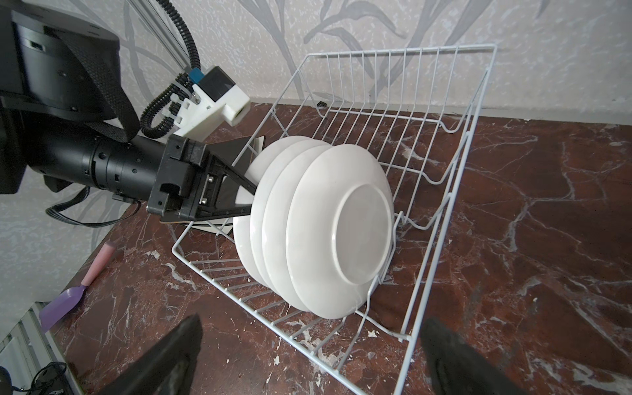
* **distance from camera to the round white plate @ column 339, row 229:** 0.234 meters.
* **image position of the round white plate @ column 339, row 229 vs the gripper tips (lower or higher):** Higher.
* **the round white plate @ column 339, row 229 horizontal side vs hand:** Right.
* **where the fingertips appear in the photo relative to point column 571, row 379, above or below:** Above.
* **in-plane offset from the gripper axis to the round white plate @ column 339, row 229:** 0.035 meters right; 0.044 meters down.
